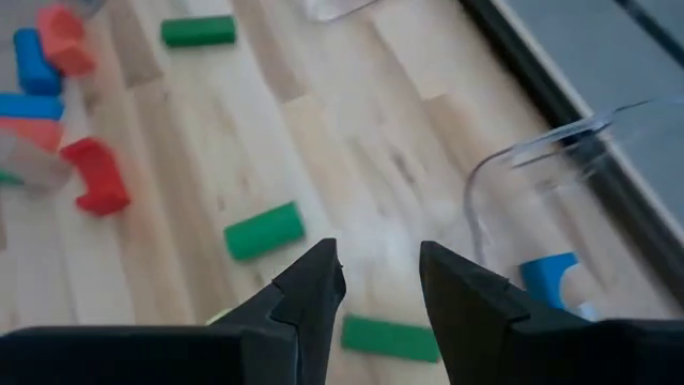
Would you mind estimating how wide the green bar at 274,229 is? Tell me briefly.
2.8 centimetres or so.
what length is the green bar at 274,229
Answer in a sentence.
It measures roughly 5.9 centimetres.
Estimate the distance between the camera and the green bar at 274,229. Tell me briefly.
Maybe 27.1 centimetres.
